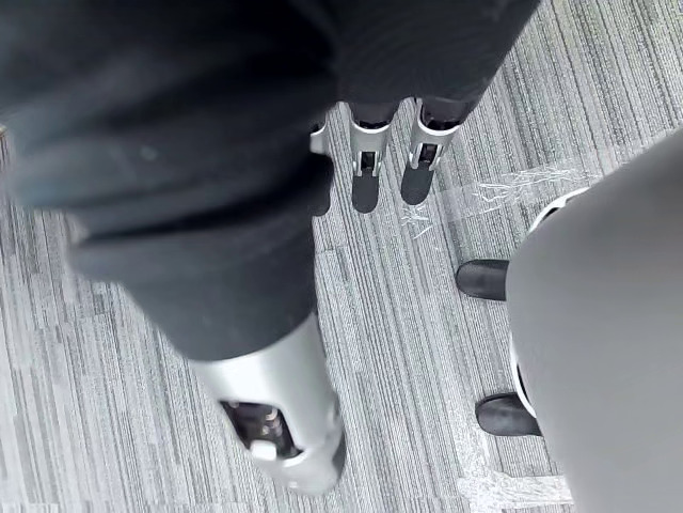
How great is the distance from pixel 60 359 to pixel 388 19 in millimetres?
1225

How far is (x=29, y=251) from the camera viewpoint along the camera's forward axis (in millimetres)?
987

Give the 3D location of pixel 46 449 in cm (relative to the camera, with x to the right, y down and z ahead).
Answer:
(-86.9, 55.1, 98.2)

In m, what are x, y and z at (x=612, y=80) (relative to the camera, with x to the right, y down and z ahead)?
(0.435, -0.291, 0.496)

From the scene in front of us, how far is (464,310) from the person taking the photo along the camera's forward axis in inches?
21.90

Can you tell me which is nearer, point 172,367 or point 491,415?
point 491,415

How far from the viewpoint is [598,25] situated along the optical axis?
19.74 inches

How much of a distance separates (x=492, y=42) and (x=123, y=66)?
0.065m

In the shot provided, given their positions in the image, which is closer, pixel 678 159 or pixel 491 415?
pixel 678 159

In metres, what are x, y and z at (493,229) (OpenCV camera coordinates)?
(0.270, -0.066, 0.542)

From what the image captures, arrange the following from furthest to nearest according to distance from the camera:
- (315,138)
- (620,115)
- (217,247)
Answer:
(620,115) > (315,138) > (217,247)

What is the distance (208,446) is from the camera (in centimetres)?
73.3

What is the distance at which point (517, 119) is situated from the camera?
53.5 cm

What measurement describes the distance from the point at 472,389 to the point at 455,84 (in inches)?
22.84

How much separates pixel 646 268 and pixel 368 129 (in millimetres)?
119

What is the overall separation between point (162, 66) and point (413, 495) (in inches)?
28.55

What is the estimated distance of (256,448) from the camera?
2.46 inches

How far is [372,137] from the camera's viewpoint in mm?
131

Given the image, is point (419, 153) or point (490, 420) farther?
point (490, 420)

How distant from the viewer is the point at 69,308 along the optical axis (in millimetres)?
910

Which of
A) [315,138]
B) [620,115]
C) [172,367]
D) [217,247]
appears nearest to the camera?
[217,247]

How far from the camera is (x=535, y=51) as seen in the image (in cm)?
52.8

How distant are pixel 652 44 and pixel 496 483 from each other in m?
0.740
